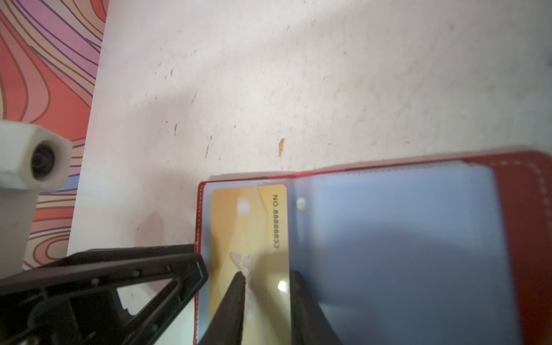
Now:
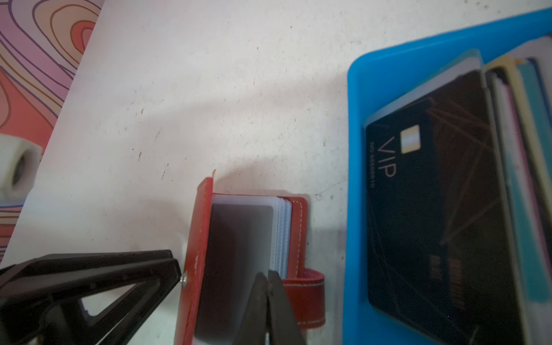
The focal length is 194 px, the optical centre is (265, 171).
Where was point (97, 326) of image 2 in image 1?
moved
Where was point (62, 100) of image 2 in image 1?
[94, 77]
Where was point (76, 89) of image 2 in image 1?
[104, 64]
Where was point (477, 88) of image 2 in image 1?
moved
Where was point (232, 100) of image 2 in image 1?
[300, 24]
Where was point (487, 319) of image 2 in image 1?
moved
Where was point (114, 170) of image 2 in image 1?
[150, 148]
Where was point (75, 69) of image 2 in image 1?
[100, 41]
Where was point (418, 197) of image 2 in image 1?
out of view
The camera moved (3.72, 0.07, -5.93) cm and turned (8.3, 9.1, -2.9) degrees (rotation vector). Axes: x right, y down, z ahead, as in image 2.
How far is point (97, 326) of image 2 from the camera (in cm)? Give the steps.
Match in image 1: it moved, so can't triangulate
Depth ≈ 12.9 cm
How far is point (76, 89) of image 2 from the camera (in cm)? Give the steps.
Match in image 1: (104, 64)
Lens distortion: small, but non-square pixels can throw off triangulation
Depth ≈ 40.2 cm
